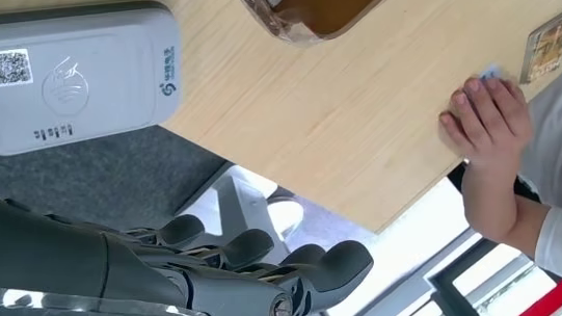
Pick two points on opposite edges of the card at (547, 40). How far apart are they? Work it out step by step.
Actual size ~ 8.7 cm
Edge pixels: (533, 80), (557, 15)
Apparent size = sqrt((557 - 533)**2 + (80 - 15)**2) = 69 px
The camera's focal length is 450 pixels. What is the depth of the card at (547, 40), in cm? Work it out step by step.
Distance from the camera = focal length * actual size / apparent size = 450 * 8.7 / 69 = 56.7 cm
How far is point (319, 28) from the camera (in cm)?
19.1
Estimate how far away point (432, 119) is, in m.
0.53
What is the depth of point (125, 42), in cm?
26.4
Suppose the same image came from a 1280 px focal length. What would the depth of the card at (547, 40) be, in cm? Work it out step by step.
Distance from the camera = focal length * actual size / apparent size = 1280 * 8.7 / 69 = 161.4 cm
